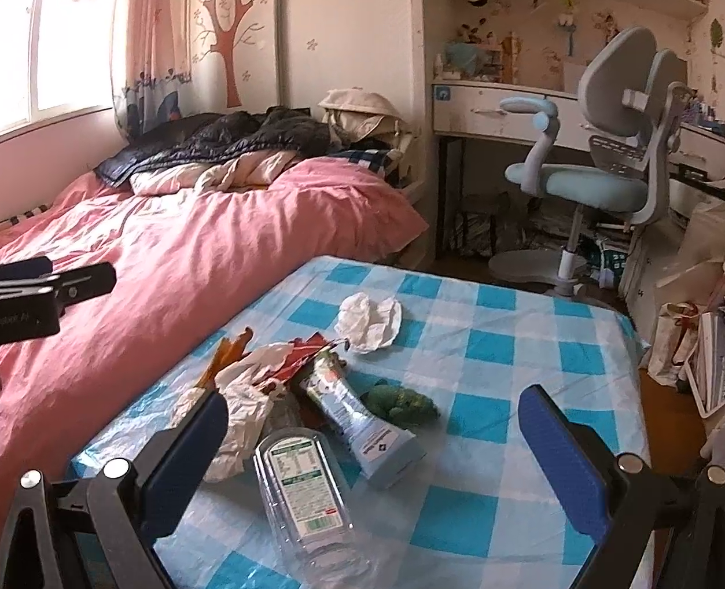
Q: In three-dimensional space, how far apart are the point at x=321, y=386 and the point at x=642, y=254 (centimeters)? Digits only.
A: 126.9
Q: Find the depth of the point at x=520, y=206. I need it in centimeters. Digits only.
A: 160.5
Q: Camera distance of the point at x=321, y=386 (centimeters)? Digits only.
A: 28.0
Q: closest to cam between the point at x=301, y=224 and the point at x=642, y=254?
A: point at x=301, y=224
